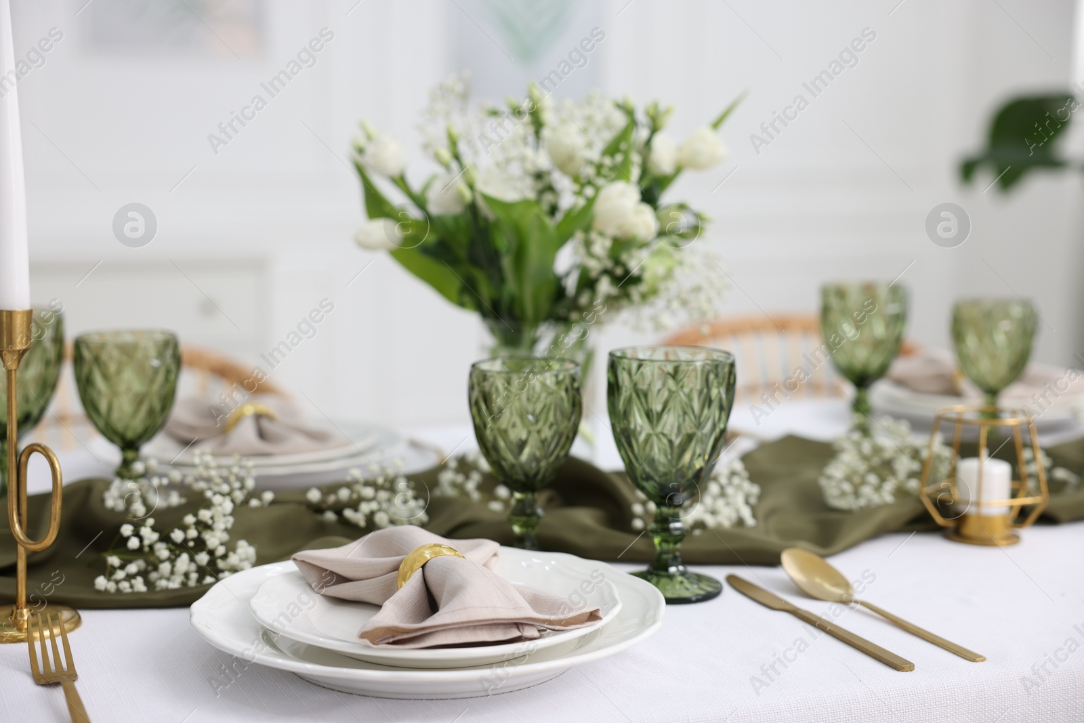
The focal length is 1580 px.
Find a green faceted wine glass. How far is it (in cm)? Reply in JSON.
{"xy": [671, 444], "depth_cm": 98.5}
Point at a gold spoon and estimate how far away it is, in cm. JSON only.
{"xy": [843, 591], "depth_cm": 99.8}
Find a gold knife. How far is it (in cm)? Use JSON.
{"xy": [820, 623], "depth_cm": 94.5}
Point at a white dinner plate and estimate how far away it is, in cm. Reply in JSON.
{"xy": [408, 683], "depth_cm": 81.7}
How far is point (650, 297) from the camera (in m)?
1.279
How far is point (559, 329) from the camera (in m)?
1.283
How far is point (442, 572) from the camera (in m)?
0.880
